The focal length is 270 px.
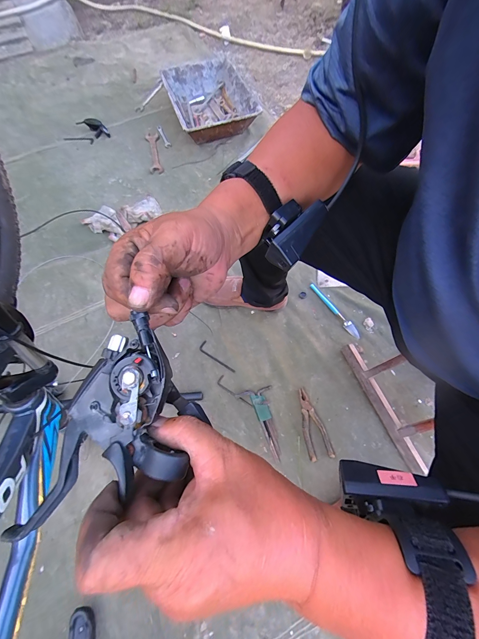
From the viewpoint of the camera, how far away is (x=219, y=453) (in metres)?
0.17

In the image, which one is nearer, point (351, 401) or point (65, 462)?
point (65, 462)

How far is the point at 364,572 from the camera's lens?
0.458ft

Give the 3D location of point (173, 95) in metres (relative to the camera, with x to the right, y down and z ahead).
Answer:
(-0.276, -0.936, 1.145)

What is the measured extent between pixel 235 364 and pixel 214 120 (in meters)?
1.09

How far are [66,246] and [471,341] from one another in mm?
1120

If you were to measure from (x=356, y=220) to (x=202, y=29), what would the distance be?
70.89 inches

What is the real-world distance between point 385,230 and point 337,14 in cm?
205.4

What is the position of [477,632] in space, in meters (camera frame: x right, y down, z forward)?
(0.113, 0.149, 0.127)

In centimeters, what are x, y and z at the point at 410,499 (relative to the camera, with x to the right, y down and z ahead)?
(12.1, 12.8, 19.1)

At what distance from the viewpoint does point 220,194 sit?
9.61 inches

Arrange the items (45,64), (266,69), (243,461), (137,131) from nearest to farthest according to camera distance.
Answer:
(243,461) → (137,131) → (266,69) → (45,64)

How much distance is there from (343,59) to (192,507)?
34.6 cm

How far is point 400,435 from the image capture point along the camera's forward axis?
633 mm

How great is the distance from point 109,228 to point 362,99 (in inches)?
35.33

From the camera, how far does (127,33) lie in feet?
4.90

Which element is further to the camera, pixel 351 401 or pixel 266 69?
pixel 266 69

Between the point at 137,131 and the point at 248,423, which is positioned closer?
the point at 248,423

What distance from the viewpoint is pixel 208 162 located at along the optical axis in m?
1.08

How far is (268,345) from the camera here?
0.76 m

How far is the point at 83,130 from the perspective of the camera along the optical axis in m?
1.22

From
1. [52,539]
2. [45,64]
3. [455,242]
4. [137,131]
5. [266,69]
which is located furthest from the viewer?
[45,64]

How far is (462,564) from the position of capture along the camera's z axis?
0.476ft
